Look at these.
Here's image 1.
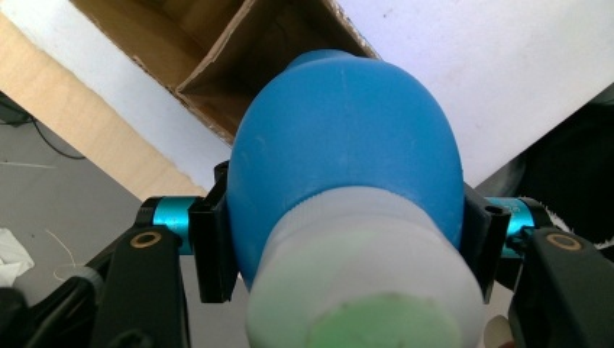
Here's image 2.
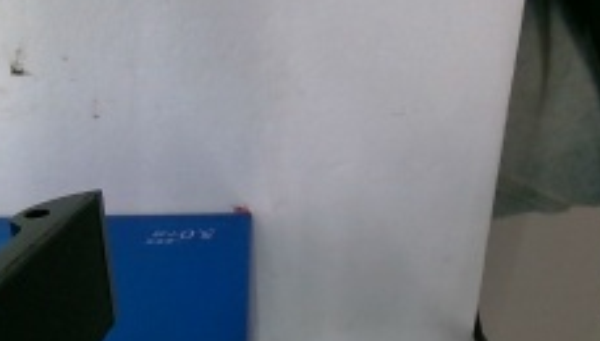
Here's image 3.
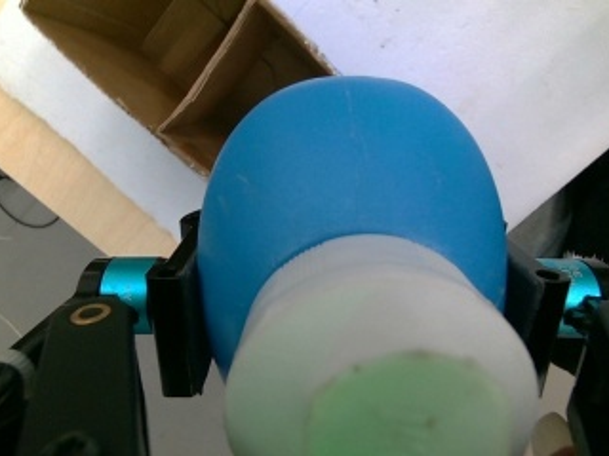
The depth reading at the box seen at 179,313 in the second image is 22.5 cm.
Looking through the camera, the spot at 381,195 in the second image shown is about 32.6 cm away.
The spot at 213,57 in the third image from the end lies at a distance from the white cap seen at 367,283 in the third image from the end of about 16.1 cm.
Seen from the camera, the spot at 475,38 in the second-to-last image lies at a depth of 30.2 cm.
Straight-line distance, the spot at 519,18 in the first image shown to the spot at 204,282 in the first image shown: 38.2 cm.
